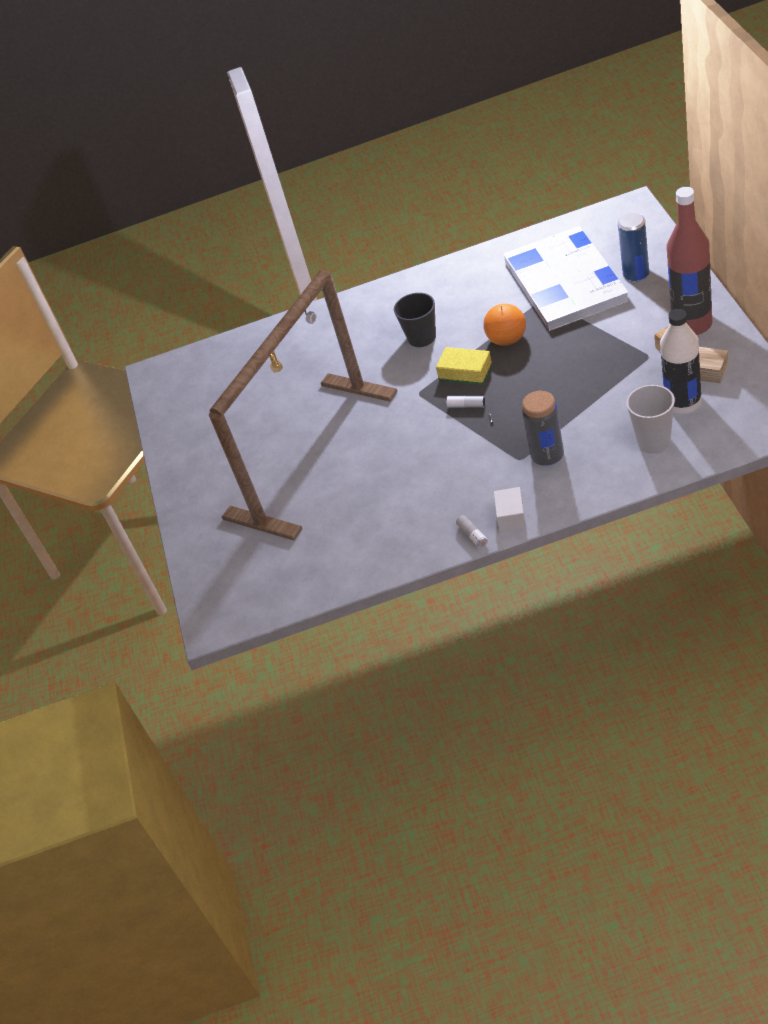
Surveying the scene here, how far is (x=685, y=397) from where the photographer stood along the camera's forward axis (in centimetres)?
238.8

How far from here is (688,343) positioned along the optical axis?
7.573 ft

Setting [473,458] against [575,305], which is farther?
[575,305]

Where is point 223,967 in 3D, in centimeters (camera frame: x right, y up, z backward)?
(-32.2, -91.4, -269.9)

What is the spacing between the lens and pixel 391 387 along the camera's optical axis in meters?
2.610

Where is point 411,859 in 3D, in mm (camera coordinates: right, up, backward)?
(61, -766, -2964)

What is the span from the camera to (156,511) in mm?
2536

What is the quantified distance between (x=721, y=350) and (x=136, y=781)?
1307 mm

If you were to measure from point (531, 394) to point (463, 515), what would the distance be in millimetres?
241

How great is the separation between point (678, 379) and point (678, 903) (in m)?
1.122

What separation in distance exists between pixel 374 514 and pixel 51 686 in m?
1.461

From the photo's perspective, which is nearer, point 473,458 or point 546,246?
point 473,458

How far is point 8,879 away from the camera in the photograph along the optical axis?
229.6 cm

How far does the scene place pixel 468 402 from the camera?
8.296ft

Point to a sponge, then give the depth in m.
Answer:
(464, 366), 2.568 m

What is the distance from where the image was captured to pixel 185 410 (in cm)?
271.2

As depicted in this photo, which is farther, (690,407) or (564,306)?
(564,306)

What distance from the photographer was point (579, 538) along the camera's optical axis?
346.9 centimetres
